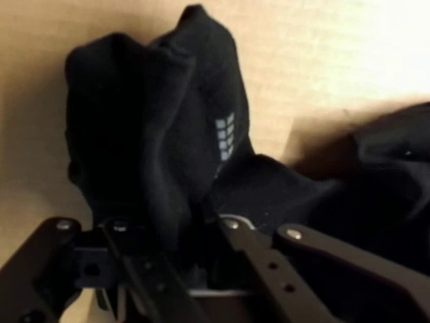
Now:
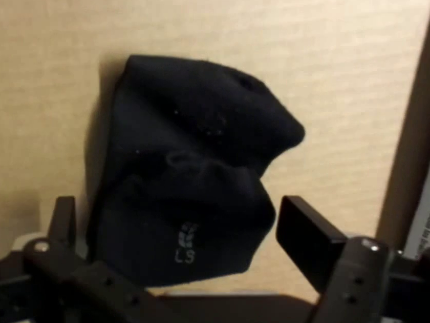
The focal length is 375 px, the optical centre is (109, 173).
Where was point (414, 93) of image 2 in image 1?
out of view
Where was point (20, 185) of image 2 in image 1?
hidden
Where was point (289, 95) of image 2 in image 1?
out of view
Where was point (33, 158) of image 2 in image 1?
hidden
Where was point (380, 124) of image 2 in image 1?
out of view
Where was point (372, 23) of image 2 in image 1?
out of view
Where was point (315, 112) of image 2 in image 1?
out of view
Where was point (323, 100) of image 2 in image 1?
out of view
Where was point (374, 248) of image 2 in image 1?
on the gripper
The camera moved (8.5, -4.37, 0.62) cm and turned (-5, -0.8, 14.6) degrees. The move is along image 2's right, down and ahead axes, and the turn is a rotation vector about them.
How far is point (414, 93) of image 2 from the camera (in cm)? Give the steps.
Match in image 1: out of view, so can't triangulate
Depth by eye ≈ 18.3 cm
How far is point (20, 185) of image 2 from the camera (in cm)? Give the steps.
Match in image 1: hidden, so can't triangulate
Depth by eye ≈ 17.2 cm
